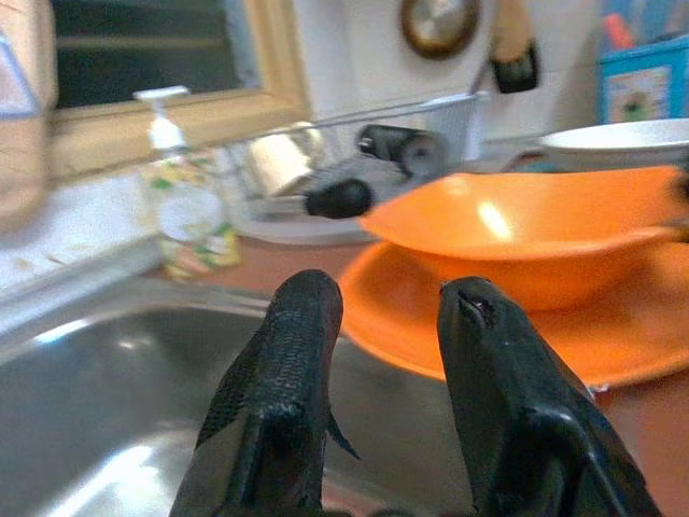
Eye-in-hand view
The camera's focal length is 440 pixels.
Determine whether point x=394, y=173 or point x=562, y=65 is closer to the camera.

Point x=394, y=173

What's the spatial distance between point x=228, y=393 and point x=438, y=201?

About 0.298 meters

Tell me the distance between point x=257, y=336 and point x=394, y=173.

About 0.521 meters

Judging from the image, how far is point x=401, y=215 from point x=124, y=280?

About 0.308 meters

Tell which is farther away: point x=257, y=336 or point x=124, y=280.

Point x=124, y=280

